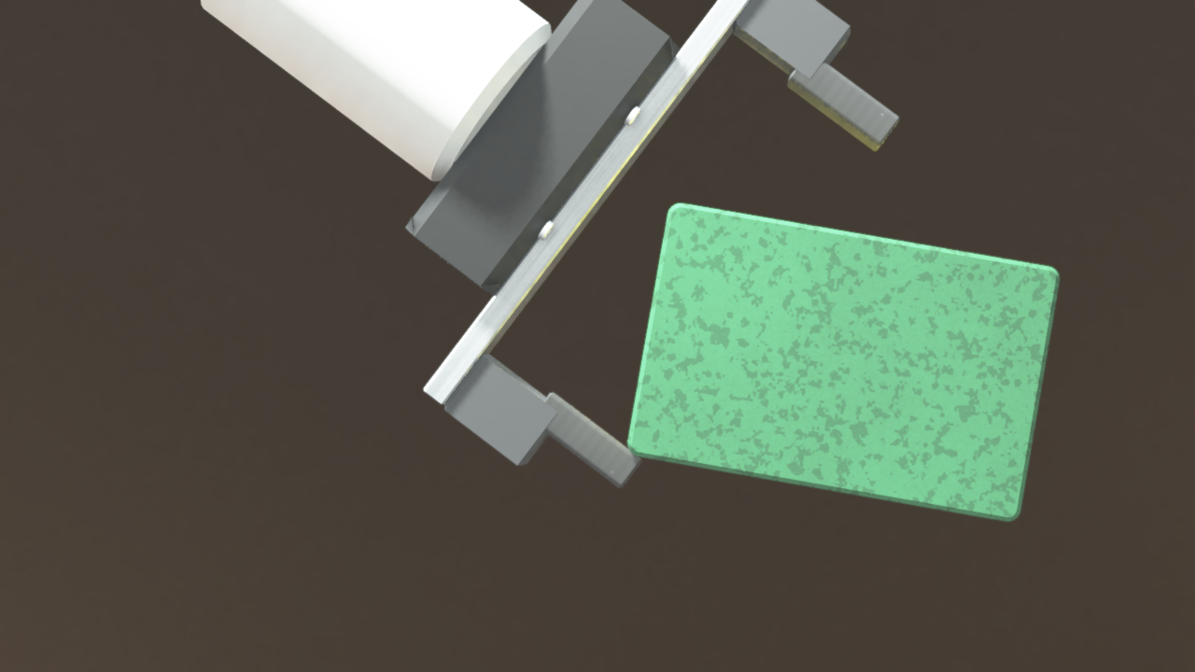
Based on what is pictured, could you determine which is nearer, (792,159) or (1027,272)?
(1027,272)

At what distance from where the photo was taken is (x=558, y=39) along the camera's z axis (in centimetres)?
60.0

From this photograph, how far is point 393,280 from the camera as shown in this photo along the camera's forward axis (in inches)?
33.98

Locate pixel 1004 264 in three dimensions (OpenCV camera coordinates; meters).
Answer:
(0.094, -0.017, 0.588)

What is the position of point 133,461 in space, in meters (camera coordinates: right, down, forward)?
(-0.170, 0.046, 0.928)

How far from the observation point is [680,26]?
30.45 inches

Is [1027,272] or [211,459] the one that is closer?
[1027,272]

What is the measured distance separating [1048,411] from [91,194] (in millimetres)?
528

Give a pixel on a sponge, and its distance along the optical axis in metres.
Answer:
(844, 361), 0.588 metres

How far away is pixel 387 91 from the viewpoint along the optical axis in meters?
0.593

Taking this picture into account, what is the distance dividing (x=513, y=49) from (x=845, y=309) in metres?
0.098

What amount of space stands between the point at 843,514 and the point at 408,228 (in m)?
0.617

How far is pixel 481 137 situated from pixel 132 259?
236 mm

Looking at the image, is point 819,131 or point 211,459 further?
point 211,459

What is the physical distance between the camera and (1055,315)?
1050mm

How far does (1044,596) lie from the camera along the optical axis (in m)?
1.388

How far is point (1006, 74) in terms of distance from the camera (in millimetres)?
858

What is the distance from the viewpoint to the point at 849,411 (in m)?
0.587
